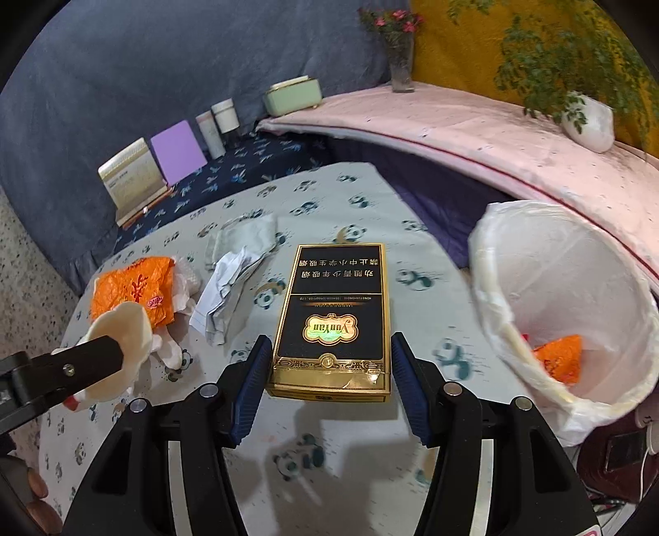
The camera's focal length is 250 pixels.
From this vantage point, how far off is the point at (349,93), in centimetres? 85.9 centimetres
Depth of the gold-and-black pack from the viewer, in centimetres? 12.3 centimetres
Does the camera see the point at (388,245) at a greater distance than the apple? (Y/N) I can't find the apple in this picture.
